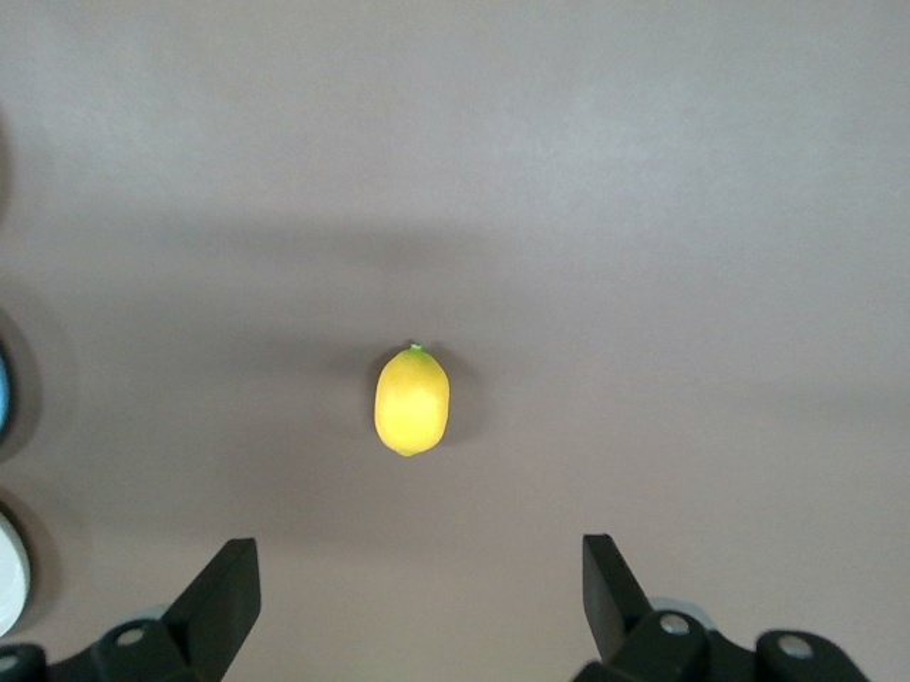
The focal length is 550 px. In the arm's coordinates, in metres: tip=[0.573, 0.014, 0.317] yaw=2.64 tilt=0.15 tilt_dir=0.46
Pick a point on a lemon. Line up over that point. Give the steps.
Lemon: pixel (413, 390)
Going straight down, the gripper lands at: (474, 325)
Offset right in the picture ~ -0.044 m
Offset up in the picture ~ -0.038 m
Picture right, in the arm's axes = (cos(yaw), sin(yaw)) = (cos(2.64), sin(2.64)) = (-0.877, 0.481)
Picture up, in the arm's axes = (-sin(yaw), cos(yaw)) = (-0.481, -0.877)
Move = offset right * picture right + offset up * picture up = -0.044 * (-0.877, 0.481) + (-0.038) * (-0.481, -0.877) = (0.057, 0.012) m
Goal = tip + move = (0.573, 0.014) + (0.057, 0.012) = (0.630, 0.026) m
Distance to move = sqrt(0.057**2 + 0.012**2) = 0.058 m
Lined up already (within 0.02 m)? 0.058 >= 0.02, so no
